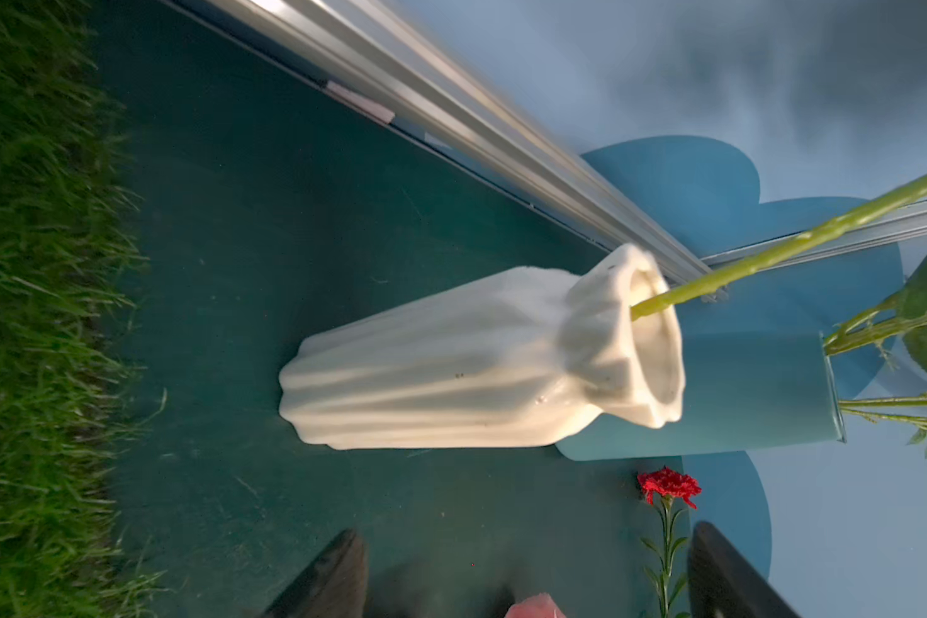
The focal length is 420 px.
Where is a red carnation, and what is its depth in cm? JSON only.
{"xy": [667, 484], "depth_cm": 48.5}
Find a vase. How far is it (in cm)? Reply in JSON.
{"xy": [494, 363], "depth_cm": 12.4}
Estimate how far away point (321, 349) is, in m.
0.196
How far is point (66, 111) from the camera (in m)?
0.153
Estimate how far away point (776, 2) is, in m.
0.239
